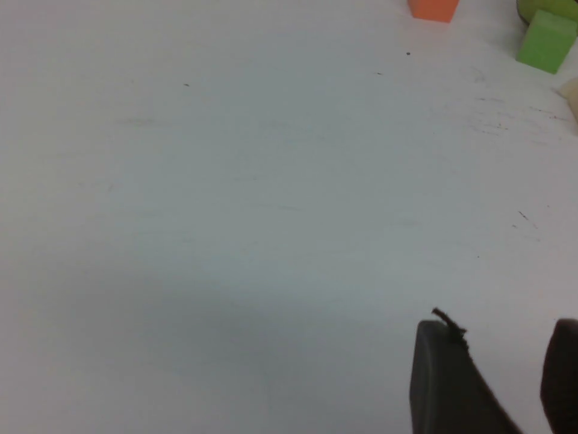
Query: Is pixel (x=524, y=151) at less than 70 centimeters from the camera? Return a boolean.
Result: true
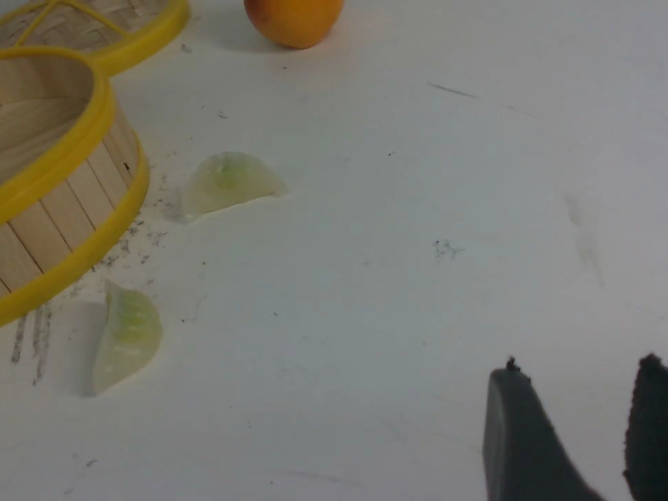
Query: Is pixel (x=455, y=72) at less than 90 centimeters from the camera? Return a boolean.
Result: true
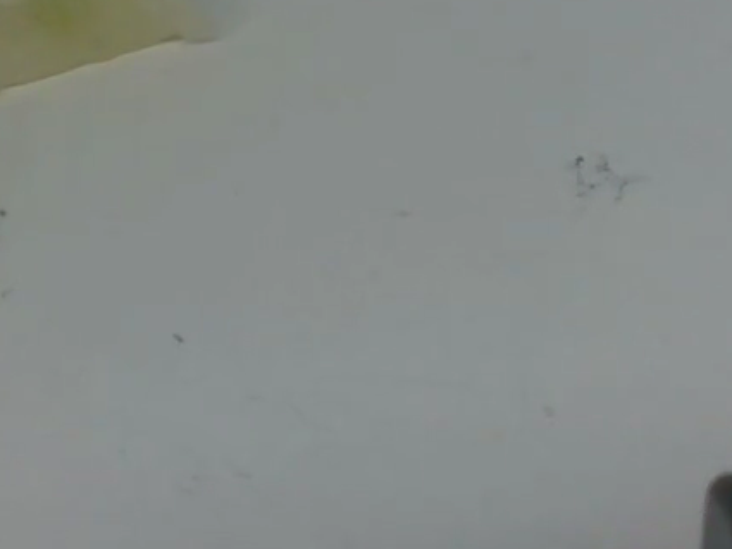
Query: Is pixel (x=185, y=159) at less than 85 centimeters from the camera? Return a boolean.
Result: true
